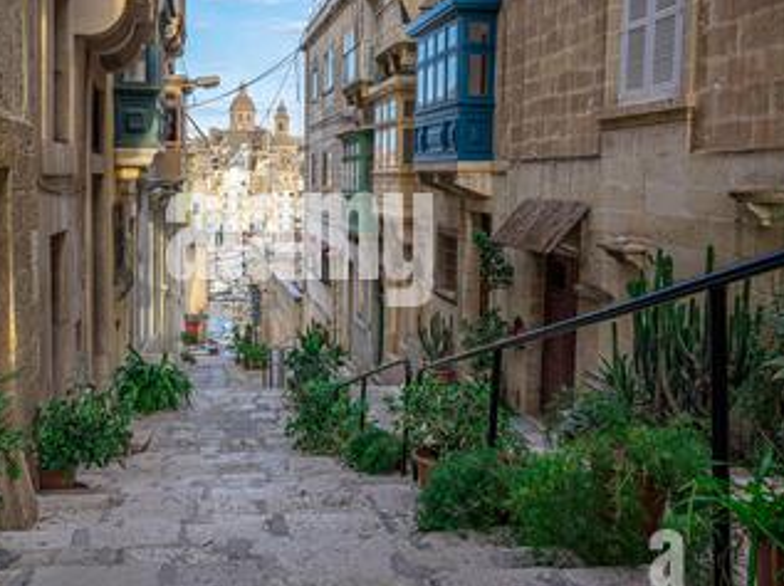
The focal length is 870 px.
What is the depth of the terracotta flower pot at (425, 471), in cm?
622.3
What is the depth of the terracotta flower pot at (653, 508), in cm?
320.7
